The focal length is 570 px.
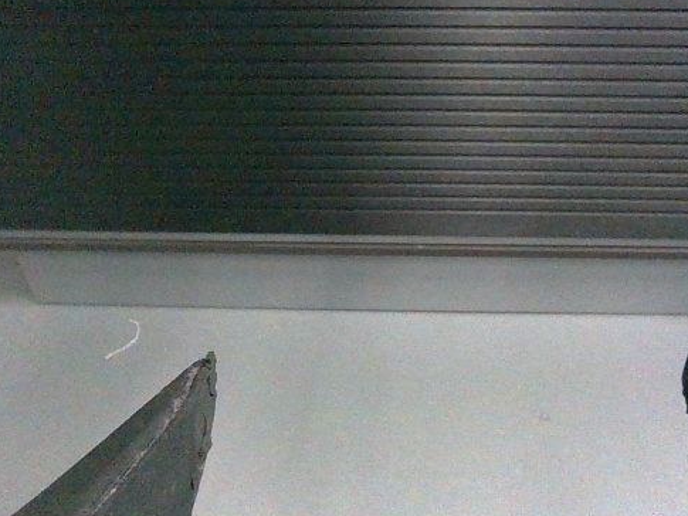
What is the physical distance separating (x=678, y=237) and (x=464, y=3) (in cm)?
49.0

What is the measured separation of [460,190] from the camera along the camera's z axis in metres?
0.842

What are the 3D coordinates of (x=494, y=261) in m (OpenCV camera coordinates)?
(0.254, 0.006, 0.942)

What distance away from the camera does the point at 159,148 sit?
850 mm

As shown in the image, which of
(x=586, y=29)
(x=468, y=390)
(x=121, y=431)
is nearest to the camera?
(x=121, y=431)

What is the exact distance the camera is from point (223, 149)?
2.760ft

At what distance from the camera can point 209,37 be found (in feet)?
2.501

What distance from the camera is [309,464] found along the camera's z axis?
30.77 inches

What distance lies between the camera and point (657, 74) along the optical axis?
0.726m

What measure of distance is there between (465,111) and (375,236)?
244mm

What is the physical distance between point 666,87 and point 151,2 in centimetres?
69.1

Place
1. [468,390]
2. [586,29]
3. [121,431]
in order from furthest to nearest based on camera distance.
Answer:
[468,390] > [586,29] > [121,431]

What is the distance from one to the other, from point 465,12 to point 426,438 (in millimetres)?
586

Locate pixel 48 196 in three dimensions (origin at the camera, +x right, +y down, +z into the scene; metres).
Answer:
(-0.450, -0.095, 0.909)

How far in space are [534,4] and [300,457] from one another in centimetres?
66.8

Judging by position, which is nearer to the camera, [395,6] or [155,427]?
[155,427]

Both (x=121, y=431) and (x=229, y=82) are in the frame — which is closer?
(x=121, y=431)

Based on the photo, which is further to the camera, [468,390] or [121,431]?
[468,390]

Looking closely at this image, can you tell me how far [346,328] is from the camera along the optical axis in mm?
1045

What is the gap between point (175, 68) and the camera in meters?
0.789

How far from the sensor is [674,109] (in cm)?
74.9

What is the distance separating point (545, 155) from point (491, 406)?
15.28 inches

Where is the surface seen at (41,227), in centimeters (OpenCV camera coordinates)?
(-47.7, -4.9, 94.3)
